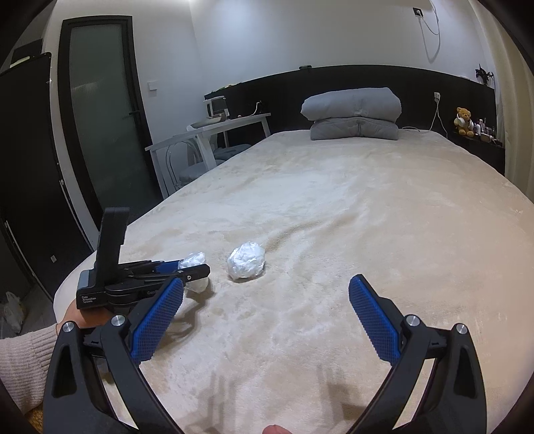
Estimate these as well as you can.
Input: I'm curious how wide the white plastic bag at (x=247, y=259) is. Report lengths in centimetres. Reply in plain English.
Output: That'd be about 5.7 cm.
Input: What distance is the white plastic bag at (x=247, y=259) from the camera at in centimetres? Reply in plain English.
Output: Close to 29.9 cm.
